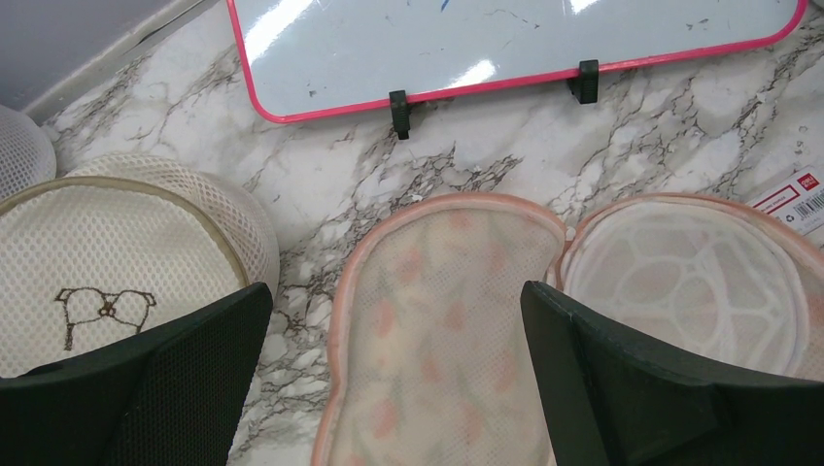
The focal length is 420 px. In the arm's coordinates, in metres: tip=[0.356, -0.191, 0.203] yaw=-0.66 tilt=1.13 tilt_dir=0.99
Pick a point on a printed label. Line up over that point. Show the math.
Printed label: pixel (791, 201)
Spot straight below the gripper: (445, 320)
Gap right in the image ≈ 0.245 m
Gap up in the image ≈ 0.075 m
Image right, in the arm's axes = (cos(yaw), sin(yaw)) = (cos(-0.66), sin(-0.66)) = (0.790, -0.613)
Image up, in the arm's axes = (-sin(yaw), cos(yaw)) = (0.613, 0.790)
Move = gap right × image right + gap up × image up = 0.245 × (0.790, -0.613) + 0.075 × (0.613, 0.790) = (0.240, -0.091) m
Target = tip + move = (0.356, -0.191) + (0.240, -0.091) = (0.596, -0.282) m
Distance to move = √(0.240² + (-0.091)²) = 0.257 m
Already lined up (within 0.02 m)? 0.257 ≥ 0.02, so no
